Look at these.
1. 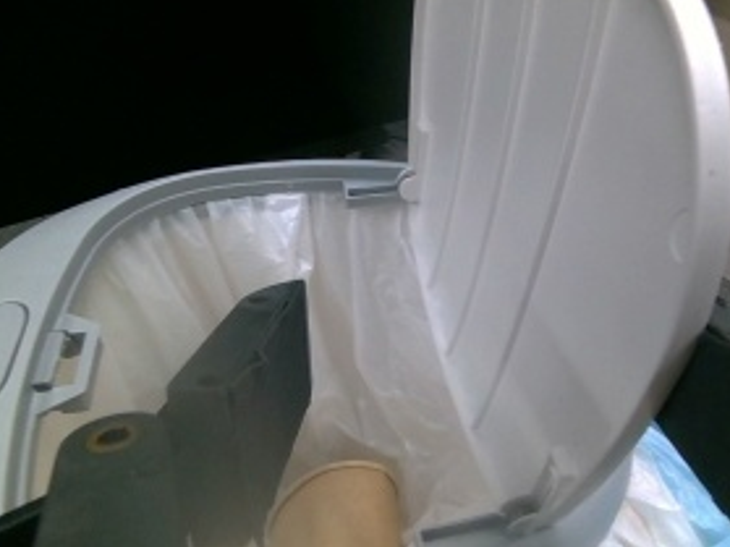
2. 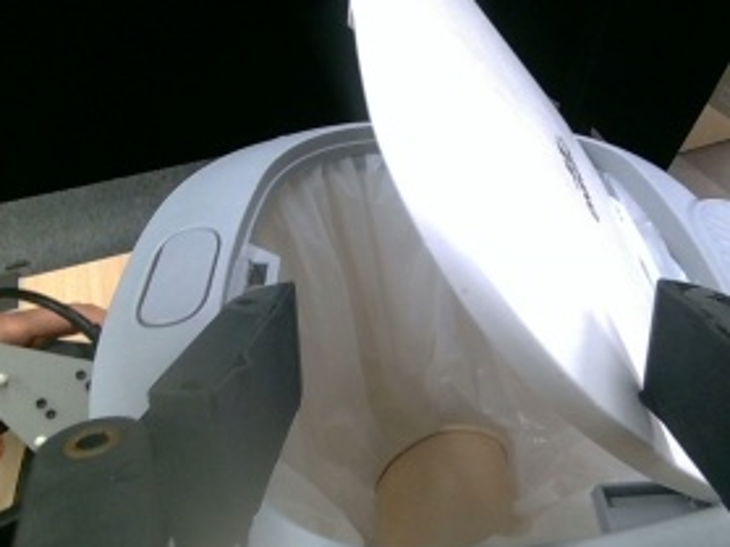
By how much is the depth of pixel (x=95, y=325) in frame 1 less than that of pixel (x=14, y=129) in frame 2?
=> 1206 mm.
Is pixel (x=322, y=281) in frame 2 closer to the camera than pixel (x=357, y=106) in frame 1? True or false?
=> True.
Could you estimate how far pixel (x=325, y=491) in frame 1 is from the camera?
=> Roughly 288 mm.
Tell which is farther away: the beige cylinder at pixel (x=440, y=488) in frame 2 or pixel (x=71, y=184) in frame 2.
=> Pixel (x=71, y=184) in frame 2.
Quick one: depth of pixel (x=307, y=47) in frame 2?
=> Roughly 1434 mm.
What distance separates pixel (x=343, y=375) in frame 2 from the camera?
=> Roughly 284 mm.
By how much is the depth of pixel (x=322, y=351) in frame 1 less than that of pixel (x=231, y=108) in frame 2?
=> 1226 mm.
